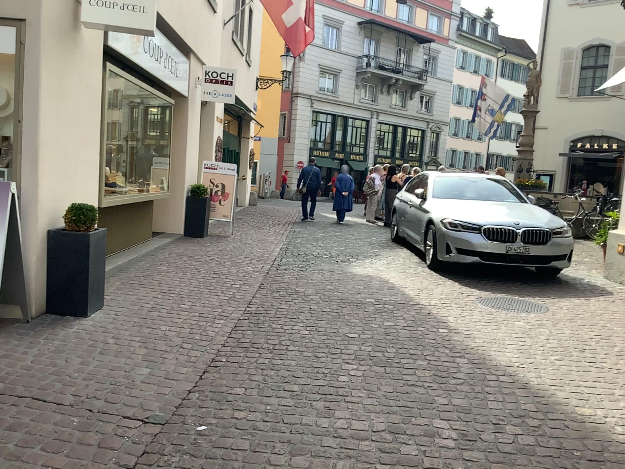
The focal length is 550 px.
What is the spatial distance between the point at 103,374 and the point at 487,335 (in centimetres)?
299

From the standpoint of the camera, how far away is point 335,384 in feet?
11.3

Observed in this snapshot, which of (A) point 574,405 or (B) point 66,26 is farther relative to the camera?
(B) point 66,26

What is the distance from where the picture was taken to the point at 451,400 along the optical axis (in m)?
3.26

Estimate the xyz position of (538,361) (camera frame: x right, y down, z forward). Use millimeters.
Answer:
(1625, 912, 3974)

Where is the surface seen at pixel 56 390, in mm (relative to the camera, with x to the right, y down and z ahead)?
(-1452, 882, 3085)

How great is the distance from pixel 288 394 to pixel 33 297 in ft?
7.59

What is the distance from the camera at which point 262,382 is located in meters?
3.44

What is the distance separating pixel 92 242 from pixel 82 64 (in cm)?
152

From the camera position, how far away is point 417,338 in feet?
14.6

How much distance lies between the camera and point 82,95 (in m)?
4.63

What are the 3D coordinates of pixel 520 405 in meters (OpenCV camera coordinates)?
(1.21, 0.99, 3.22)

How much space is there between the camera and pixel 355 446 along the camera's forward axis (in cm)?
268

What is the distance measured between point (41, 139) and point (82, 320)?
1.43m

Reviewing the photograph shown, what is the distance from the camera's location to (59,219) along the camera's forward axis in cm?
447

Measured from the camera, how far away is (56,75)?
167 inches

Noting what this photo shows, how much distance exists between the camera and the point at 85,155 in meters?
4.80

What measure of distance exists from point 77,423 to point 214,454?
29.6 inches

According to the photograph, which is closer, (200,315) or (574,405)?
(574,405)

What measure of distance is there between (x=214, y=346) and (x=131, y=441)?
1.43 metres
